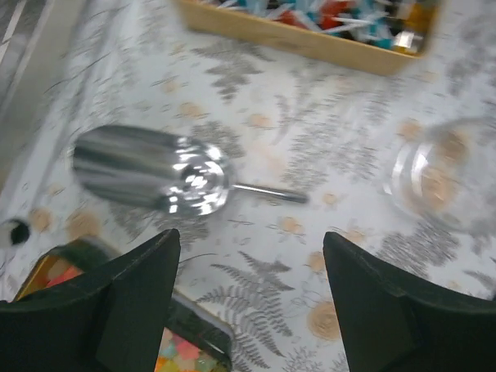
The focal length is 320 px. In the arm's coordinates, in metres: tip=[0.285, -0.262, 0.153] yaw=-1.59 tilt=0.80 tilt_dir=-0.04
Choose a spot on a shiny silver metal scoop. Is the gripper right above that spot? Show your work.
Shiny silver metal scoop: at (135, 167)
Spot straight below the gripper: (249, 207)
Gap right in the image ≈ -0.083 m
Gap up in the image ≈ 0.034 m
Image right, in the arm's axes = (cos(yaw), sin(yaw)) = (cos(-1.59), sin(-1.59)) = (-0.019, -1.000)
Image up, in the arm's axes = (-sin(yaw), cos(yaw)) = (1.000, -0.019)
Move = gap right × image right + gap up × image up = -0.083 × (-0.019, -1.000) + 0.034 × (1.000, -0.019) = (0.036, 0.082) m
Target = tip + move = (0.285, -0.262) + (0.036, 0.082) = (0.321, -0.180) m
Distance to move = √(0.036² + 0.082²) = 0.090 m
Lined up (within 0.02 m)? 0.090 ≥ 0.02, so no
